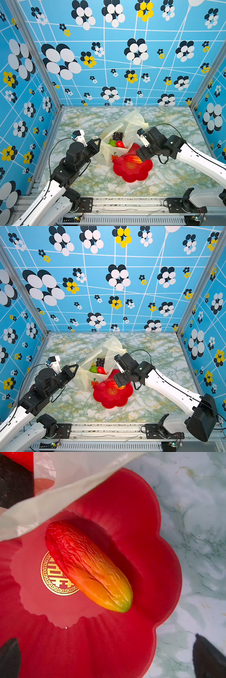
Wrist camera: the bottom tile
how far away is the red-to-yellow mango at (89, 567) from the camera in this shot
(in mm) Return JSON.
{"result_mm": 197}
In this image, is the red-to-yellow mango at (89, 567) narrower than 60 mm? Return JSON.
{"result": true}
What is the true length of the red-to-yellow mango at (89, 567), not its size in pixels? (in mm) Return JSON.
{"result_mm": 119}
